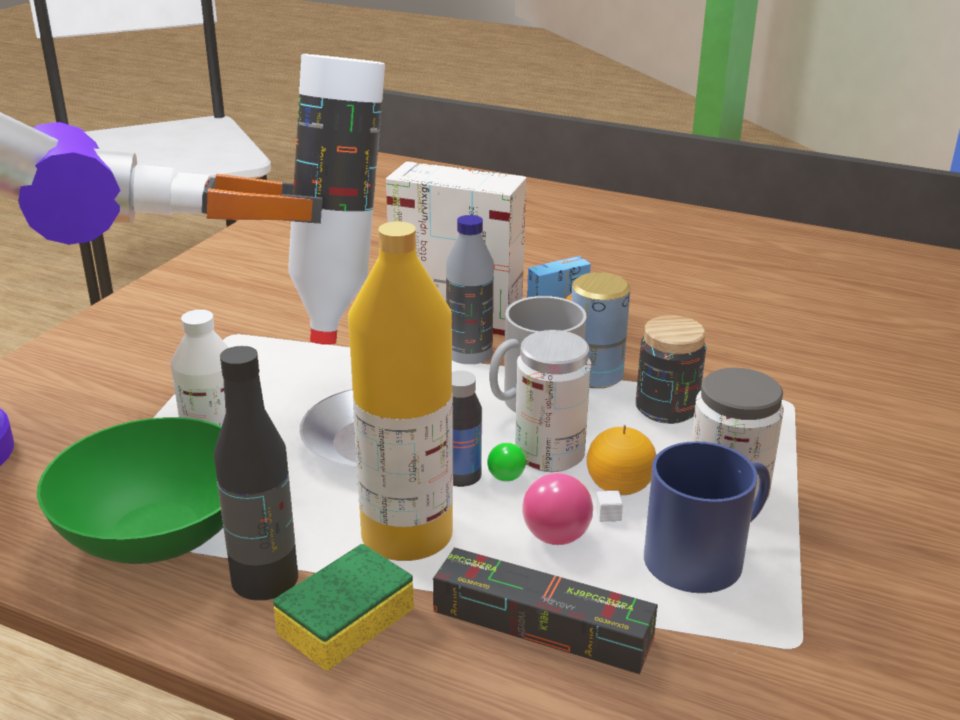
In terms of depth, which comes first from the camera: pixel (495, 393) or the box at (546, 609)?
box at (546, 609)
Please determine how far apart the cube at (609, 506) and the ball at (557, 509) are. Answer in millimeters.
81
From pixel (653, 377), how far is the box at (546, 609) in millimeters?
369
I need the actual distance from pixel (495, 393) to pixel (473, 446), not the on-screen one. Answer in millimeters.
117
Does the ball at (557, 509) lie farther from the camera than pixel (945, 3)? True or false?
False
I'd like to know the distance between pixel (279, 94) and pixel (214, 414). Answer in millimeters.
3734
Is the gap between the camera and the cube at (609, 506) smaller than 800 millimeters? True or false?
False
